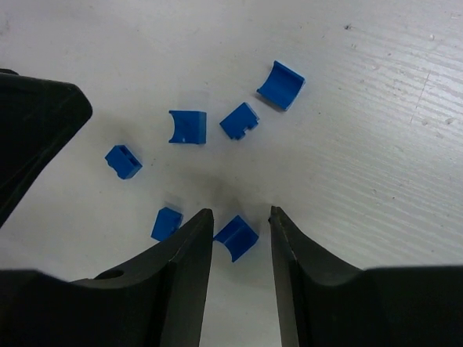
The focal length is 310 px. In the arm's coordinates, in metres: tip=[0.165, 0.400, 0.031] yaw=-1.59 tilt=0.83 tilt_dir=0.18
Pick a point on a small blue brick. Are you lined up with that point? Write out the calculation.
Small blue brick: pixel (190, 123)
Where the gripper would land if it went straight down: (244, 212)
Error right in the picture ≈ -0.024 m
Error up in the picture ≈ 0.044 m
Picture right, in the arm's axes = (cos(yaw), sin(yaw)) = (cos(-1.59), sin(-1.59)) = (-0.019, -1.000)
Picture up, in the arm's axes = (-sin(yaw), cos(yaw)) = (1.000, -0.019)
Move = error right × picture right + error up × picture up = -0.024 × (-0.019, -1.000) + 0.044 × (1.000, -0.019) = (0.044, 0.023) m
Goal = tip + move = (0.165, 0.400) + (0.044, 0.023) = (0.209, 0.423) m
Length of the move = √(0.044² + 0.023²) = 0.050 m
Lined up (within 0.02 m)? 0.050 ≥ 0.02, so no
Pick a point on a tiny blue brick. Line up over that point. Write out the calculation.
Tiny blue brick: pixel (237, 236)
Where the gripper would land if it went straight down: (244, 212)
Error right in the picture ≈ -0.003 m
Error up in the picture ≈ -0.013 m
Picture right, in the arm's axes = (cos(yaw), sin(yaw)) = (cos(-1.59), sin(-1.59)) = (-0.019, -1.000)
Picture up, in the arm's axes = (-sin(yaw), cos(yaw)) = (1.000, -0.019)
Move = error right × picture right + error up × picture up = -0.003 × (-0.019, -1.000) + (-0.013) × (1.000, -0.019) = (-0.013, 0.003) m
Goal = tip + move = (0.165, 0.400) + (-0.013, 0.003) = (0.152, 0.403) m
Length of the move = √((-0.013)² + 0.003²) = 0.013 m
Lined up to begin with (within 0.02 m)? 0.013 < 0.02, so yes
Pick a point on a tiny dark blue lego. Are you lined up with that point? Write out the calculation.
Tiny dark blue lego: pixel (121, 160)
Where the gripper would land if it went straight down: (244, 212)
Error right in the picture ≈ -0.064 m
Error up in the picture ≈ 0.027 m
Picture right, in the arm's axes = (cos(yaw), sin(yaw)) = (cos(-1.59), sin(-1.59)) = (-0.019, -1.000)
Picture up, in the arm's axes = (-sin(yaw), cos(yaw)) = (1.000, -0.019)
Move = error right × picture right + error up × picture up = -0.064 × (-0.019, -1.000) + 0.027 × (1.000, -0.019) = (0.028, 0.063) m
Goal = tip + move = (0.165, 0.400) + (0.028, 0.063) = (0.193, 0.463) m
Length of the move = √(0.028² + 0.063²) = 0.069 m
Lined up (within 0.02 m)? 0.069 ≥ 0.02, so no
